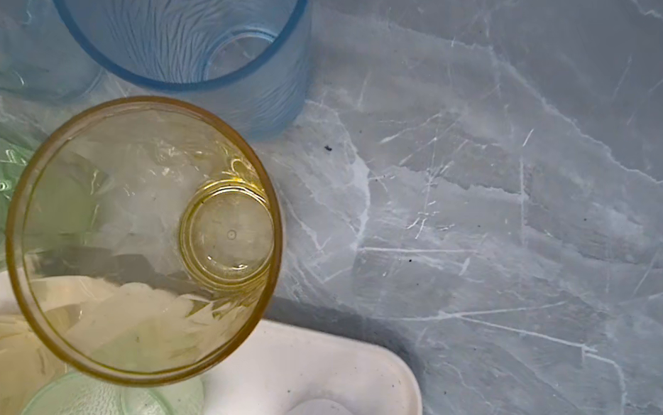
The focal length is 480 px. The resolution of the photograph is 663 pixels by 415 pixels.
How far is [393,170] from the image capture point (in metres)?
0.289

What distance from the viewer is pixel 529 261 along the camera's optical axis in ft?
0.944

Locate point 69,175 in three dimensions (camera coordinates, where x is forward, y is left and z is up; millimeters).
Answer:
(158, 84, 9)

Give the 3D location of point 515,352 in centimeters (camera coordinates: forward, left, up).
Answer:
(28.5, -11.2, -8.2)

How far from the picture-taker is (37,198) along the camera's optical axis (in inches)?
5.92

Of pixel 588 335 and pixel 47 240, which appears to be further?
pixel 588 335

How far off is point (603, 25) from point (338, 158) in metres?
0.183

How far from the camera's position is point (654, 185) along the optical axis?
290 millimetres

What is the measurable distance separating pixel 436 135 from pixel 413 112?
0.019 meters

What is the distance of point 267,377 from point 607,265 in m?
0.216

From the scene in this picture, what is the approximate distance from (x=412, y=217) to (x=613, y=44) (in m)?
0.162

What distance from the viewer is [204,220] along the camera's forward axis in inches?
11.30

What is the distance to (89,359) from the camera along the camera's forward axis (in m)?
0.148

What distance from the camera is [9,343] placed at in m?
0.228

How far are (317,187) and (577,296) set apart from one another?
17.1cm

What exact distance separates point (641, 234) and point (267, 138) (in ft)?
0.772

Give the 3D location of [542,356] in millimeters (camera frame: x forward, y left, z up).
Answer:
(285, -129, -85)

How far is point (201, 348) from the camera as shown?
6.11 inches

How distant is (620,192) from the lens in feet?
0.949

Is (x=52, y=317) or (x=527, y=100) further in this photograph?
(x=527, y=100)

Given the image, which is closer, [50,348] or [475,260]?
[50,348]
